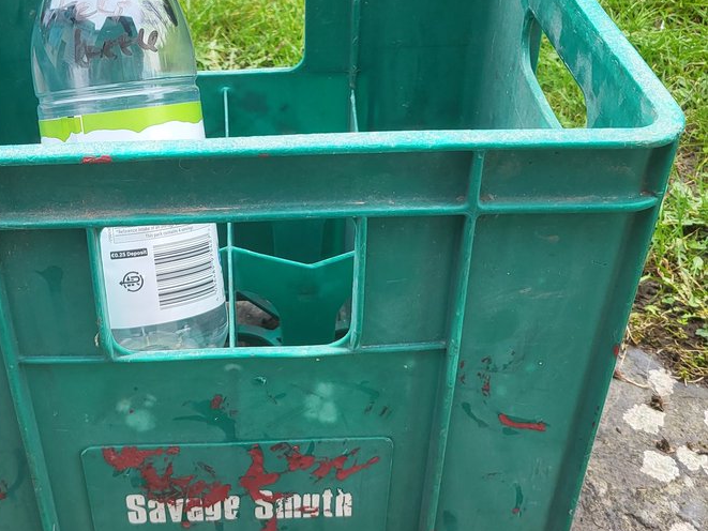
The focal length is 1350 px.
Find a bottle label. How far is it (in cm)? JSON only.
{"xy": [160, 248], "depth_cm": 66.3}
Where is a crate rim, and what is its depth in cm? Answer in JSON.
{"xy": [221, 149], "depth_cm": 54.1}
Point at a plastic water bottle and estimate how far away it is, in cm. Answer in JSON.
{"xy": [129, 101], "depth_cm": 82.4}
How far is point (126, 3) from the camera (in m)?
0.785
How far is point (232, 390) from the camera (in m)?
0.629
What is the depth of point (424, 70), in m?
0.872
